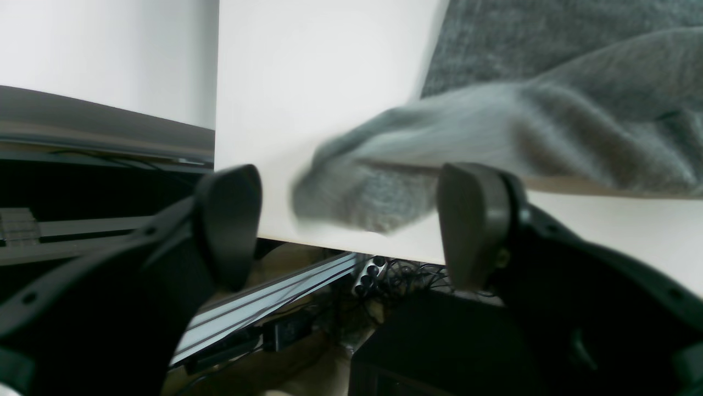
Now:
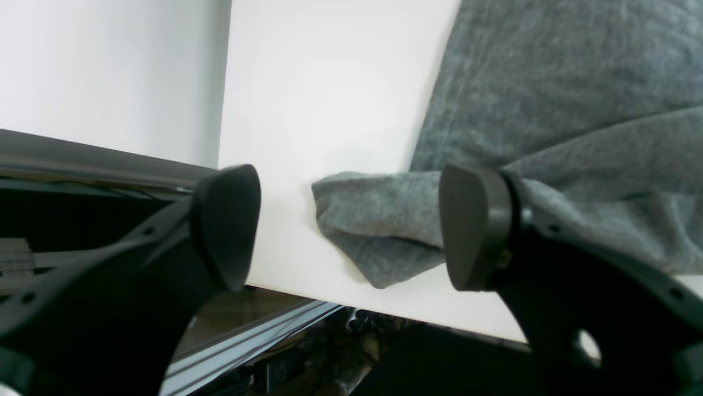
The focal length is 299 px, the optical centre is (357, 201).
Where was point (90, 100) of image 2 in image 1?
[80, 52]
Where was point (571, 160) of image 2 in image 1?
[600, 76]
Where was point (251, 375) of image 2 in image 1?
[261, 335]
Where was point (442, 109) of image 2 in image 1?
[457, 32]
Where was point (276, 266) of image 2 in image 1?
[281, 214]
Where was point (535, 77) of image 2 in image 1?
out of view
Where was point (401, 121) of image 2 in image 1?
[411, 51]
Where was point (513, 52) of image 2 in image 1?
out of view
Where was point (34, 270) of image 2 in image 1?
[39, 239]
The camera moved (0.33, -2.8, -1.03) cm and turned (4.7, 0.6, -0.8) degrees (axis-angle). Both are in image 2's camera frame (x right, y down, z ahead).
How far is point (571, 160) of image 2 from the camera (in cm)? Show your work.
Same point in image 1: (600, 76)
Lens distortion: small
Without the rotation = (600, 76) rotated by (-4.7, -0.6, 0.8) degrees = (589, 108)
Shift in y = 108 - 160 = -52 px
Pixels from centre = 108 - 201 = -93 px
Depth = (focal length * move down - pixels from centre * move ahead) / shift = (299 * (-2.8) - (-93) * (-1.03)) / (-52) = (-837.2 - 95.79) / (-52) = -932.99 / (-52) = 17.9 cm
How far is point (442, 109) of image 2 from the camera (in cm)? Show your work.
Same point in image 1: (457, 32)
Lens distortion: small
Without the rotation = (457, 32) rotated by (-4.7, -0.6, 0.8) degrees = (452, 65)
Shift in y = 65 - 109 = -44 px
Pixels from centre = 65 - 201 = -136 px
Depth = (focal length * move down - pixels from centre * move ahead) / shift = (299 * (-2.8) - (-136) * (-1.03)) / (-44) = (-837.2 - 140.08) / (-44) = -977.28 / (-44) = 22.2 cm
